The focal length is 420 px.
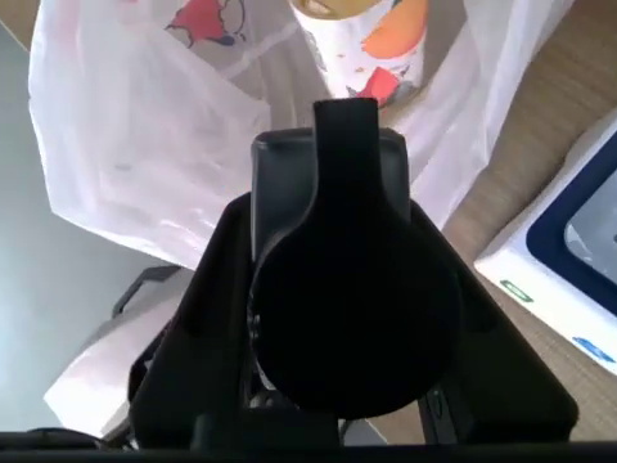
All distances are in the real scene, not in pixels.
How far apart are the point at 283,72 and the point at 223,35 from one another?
0.051m

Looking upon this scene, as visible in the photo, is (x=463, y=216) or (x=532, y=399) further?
(x=463, y=216)

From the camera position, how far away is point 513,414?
69 mm

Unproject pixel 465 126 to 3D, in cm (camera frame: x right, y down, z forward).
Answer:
(7.9, -5.3, 21.4)

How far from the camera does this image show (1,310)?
48.95 inches

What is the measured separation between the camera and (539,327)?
0.790 ft

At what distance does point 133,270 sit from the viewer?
1.166 meters

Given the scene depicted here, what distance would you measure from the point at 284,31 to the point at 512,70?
175 millimetres

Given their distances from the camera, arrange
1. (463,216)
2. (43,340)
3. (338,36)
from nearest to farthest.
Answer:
(338,36), (463,216), (43,340)

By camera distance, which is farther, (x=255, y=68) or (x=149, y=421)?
(x=255, y=68)

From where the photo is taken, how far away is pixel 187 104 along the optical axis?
0.843 feet

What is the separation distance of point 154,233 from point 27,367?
131.1cm

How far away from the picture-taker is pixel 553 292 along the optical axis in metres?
0.192

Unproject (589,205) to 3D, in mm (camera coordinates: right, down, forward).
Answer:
(125, -12, 193)

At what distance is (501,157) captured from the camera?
0.853ft

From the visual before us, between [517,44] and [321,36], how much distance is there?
0.264 feet

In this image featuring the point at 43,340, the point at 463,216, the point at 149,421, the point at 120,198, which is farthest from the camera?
the point at 43,340

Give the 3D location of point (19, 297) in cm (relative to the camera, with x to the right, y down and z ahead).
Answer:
(-89.3, 20.5, 123.6)

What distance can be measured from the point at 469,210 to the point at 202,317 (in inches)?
8.44

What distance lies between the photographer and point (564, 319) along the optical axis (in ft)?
0.640

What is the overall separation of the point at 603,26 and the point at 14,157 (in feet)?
5.129

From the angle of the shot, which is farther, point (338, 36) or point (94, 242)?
point (94, 242)

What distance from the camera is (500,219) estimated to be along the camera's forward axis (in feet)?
0.836
